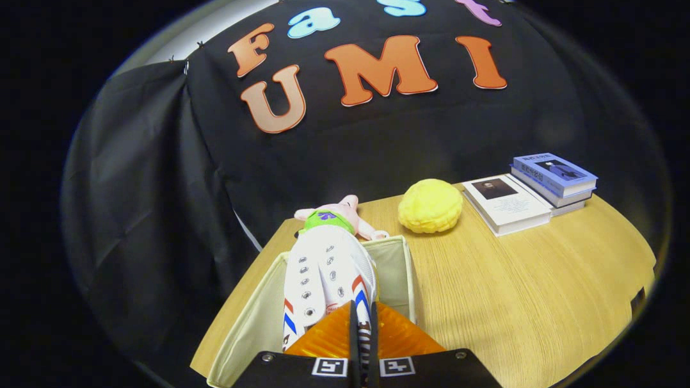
The nearer to the camera, of the pink plush toy and the storage box, is the storage box.
A straight line from the pink plush toy near (334, 214) to the storage box near (254, 335) would be 14.4 inches long.
From the image, the width of the yellow round plush is estimated at 5.9 inches.
Straight-line distance, the yellow round plush near (431, 202) to the white book near (513, 210): 8.2 inches.
